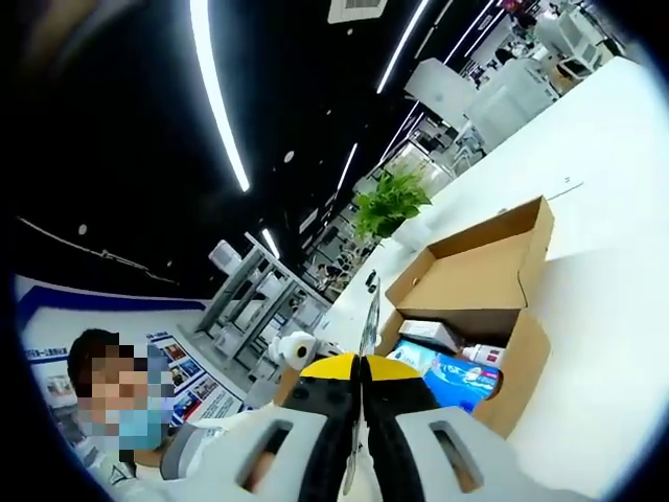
the blue pack at pixel (x=450, y=374) distance to camera: 8 inches
the small white bottle at pixel (x=484, y=356) depth estimate: 9 inches
point (x=378, y=269) depth estimate: 52 inches
the green potted plant at pixel (x=389, y=201) distance from lens: 32 inches
measured distance the small white bottle at pixel (x=484, y=356) to the blue pack at pixel (x=450, y=374): 2 inches
point (x=526, y=249) camera depth: 8 inches
point (x=508, y=302) depth value: 7 inches
distance camera to point (x=201, y=221): 95 inches
